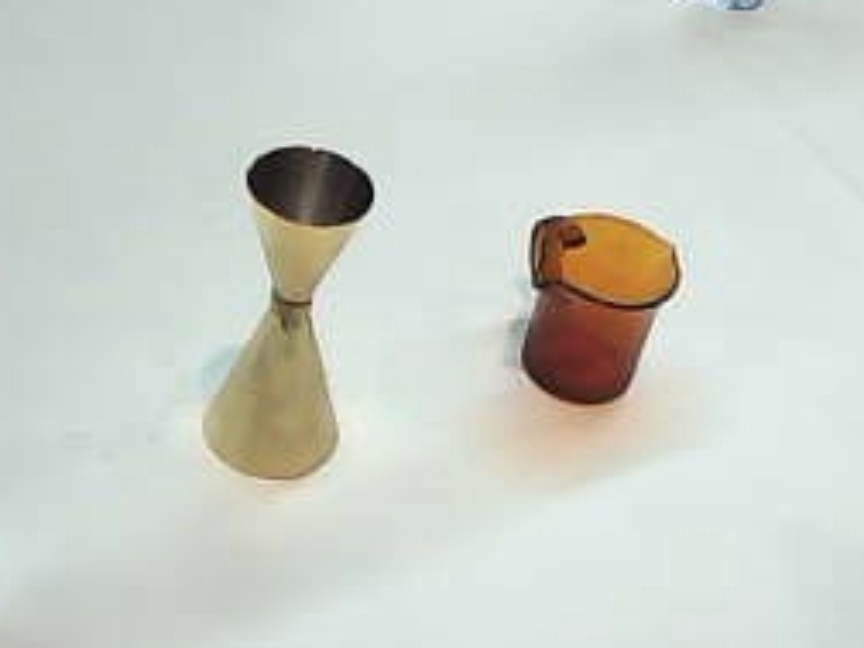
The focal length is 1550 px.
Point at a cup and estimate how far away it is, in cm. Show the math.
Location: (601, 272)
Edges: (593, 404), (606, 219)
Size in the image = √((606 − 593)² + (404 − 219)²) = 185 px
Physical size ≈ 7.9 cm
Depth = focal length × physical size / size in the image = 1550 × 7.9 / 185 = 66.2 cm
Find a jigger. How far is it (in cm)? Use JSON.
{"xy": [272, 426], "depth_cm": 59.1}
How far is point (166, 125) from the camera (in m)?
0.732
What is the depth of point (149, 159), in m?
0.711
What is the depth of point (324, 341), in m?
0.656
